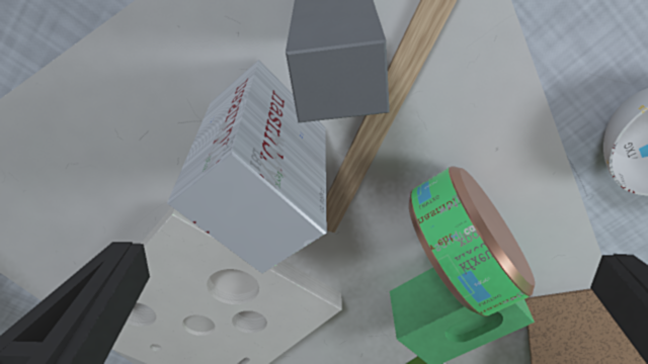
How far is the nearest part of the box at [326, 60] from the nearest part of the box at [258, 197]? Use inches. Around 1 inch.
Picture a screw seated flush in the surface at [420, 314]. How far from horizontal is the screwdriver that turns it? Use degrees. Around 0 deg.
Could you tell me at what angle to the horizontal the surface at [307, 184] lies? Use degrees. Around 90 deg.
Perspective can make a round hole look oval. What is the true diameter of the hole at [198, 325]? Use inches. Around 1 inch.
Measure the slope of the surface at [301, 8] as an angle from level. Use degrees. Around 90 deg.
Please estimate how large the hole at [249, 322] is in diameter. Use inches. Around 1 inch.
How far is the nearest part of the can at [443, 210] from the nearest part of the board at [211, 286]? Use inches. Around 4 inches.
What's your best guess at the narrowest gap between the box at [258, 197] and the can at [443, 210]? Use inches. Around 2 inches.
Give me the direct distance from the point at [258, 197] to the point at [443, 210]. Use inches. Around 4 inches.
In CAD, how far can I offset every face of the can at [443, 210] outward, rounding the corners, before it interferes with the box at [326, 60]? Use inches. Around 3 inches.
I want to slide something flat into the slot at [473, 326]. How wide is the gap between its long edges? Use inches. Around 1 inch.
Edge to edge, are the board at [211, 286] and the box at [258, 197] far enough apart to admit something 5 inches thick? No.
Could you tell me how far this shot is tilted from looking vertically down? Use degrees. Around 36 deg.
